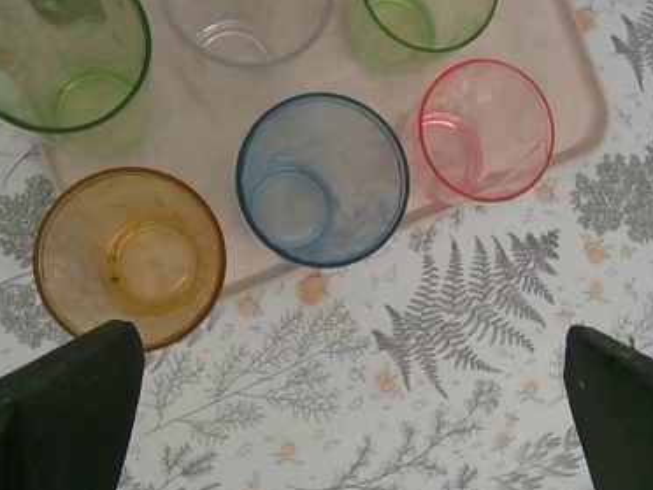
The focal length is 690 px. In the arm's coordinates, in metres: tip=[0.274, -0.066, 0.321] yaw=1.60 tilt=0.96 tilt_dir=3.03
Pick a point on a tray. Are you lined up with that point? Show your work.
Tray: pixel (193, 139)
Where the gripper would land, going straight down: (261, 316)
Offset right in the image ≈ -0.046 m
Offset up in the image ≈ 0.115 m
Image right, in the arm's axes = (cos(yaw), sin(yaw)) = (cos(1.60), sin(1.60)) = (-0.029, 1.000)
Image up, in the arm's axes = (-sin(yaw), cos(yaw)) = (-1.000, -0.029)
Move = offset right × image right + offset up × image up = -0.046 × (-0.029, 1.000) + 0.115 × (-1.000, -0.029) = (-0.114, -0.049) m
New position = tip + move = (0.274, -0.066) + (-0.114, -0.049) = (0.160, -0.115) m
Distance to move = √((-0.114)² + (-0.049)²) = 0.124 m
Lined up (within 0.02 m)? 0.124 ≥ 0.02, so no
